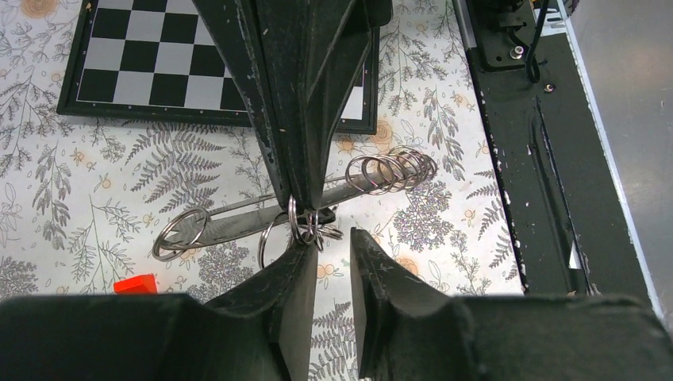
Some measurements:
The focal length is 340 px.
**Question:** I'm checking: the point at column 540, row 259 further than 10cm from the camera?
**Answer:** yep

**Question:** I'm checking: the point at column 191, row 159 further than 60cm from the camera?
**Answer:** nope

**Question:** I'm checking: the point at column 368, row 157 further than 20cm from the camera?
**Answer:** yep

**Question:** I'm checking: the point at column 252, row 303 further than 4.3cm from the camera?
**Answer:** yep

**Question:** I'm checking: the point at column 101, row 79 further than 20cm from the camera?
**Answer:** yep

